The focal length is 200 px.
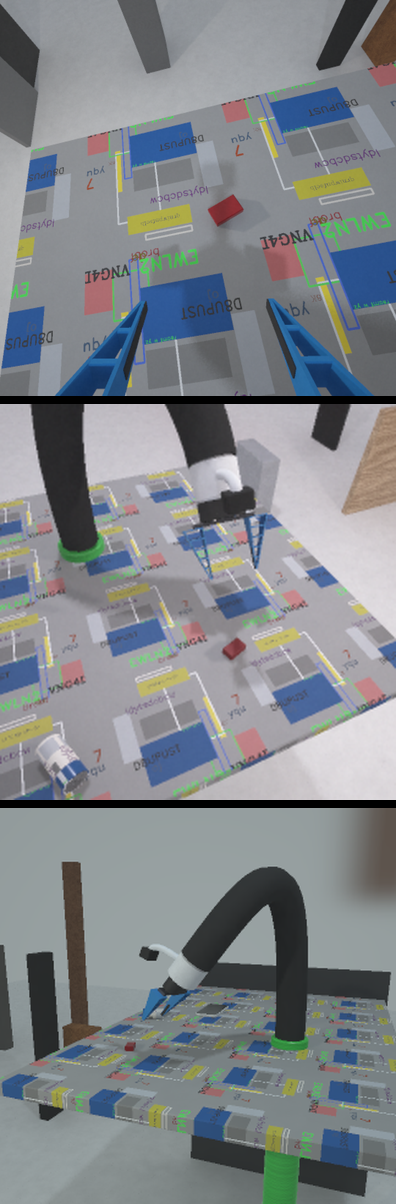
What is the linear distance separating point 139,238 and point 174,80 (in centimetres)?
153.6

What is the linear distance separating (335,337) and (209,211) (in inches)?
6.16

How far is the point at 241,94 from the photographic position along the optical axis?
1329mm

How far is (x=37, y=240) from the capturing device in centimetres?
23.7

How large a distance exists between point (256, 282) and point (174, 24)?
2.150 m

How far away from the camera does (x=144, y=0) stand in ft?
3.633

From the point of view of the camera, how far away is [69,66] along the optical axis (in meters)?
1.654

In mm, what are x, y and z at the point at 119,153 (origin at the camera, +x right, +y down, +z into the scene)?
(-107, -60, 264)

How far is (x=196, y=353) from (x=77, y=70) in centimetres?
212.9

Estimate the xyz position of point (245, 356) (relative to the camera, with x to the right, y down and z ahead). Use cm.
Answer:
(4.3, 14.2, 17.5)

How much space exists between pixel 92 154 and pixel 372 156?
0.344m

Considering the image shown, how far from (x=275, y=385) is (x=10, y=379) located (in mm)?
252

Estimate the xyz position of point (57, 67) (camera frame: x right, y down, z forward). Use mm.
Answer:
(-1203, -1114, 1667)

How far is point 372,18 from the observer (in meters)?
1.406

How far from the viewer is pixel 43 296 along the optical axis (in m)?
0.214

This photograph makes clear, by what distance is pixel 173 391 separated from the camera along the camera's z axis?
0.568 ft

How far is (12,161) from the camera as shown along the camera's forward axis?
1389 mm

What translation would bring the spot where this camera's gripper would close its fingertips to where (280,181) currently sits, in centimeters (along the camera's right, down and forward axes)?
(8.9, -7.8, 11.4)

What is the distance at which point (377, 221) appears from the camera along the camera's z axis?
0.198 metres
